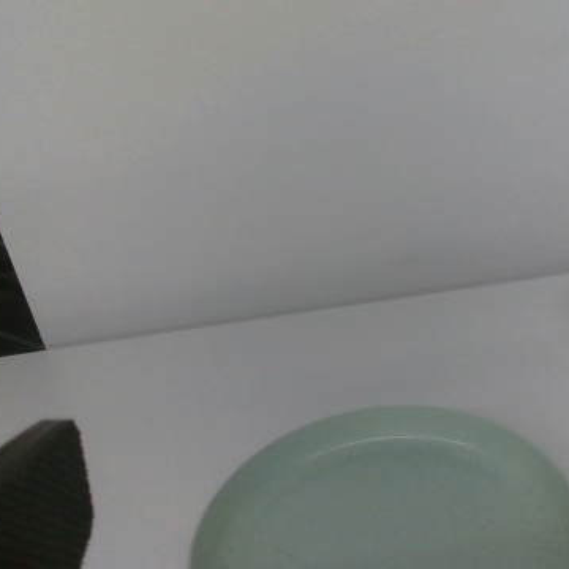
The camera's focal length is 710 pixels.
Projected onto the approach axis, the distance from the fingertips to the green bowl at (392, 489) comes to 22.4 cm.
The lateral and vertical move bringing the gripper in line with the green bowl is 3.0 cm to the right and 17.9 cm down.
